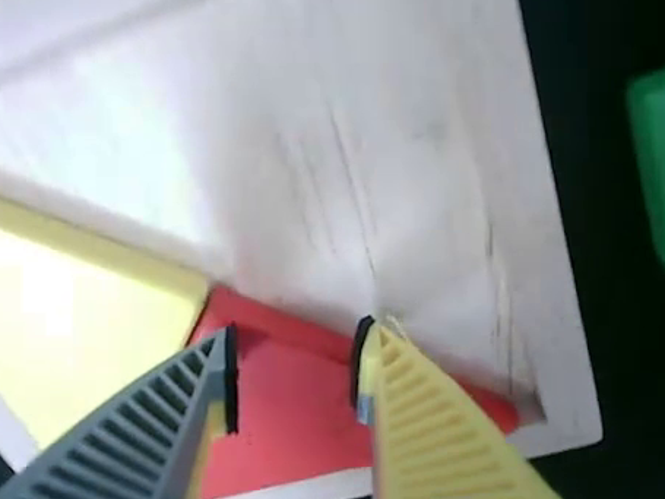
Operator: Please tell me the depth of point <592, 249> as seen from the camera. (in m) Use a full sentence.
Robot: Looking through the camera, point <592, 249> is about 0.120 m away.
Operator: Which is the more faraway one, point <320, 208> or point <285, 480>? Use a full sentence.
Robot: Of point <320, 208> and point <285, 480>, the one sitting further away is point <285, 480>.
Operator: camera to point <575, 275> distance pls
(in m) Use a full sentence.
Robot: The estimated depth of point <575, 275> from the camera is 0.123 m.
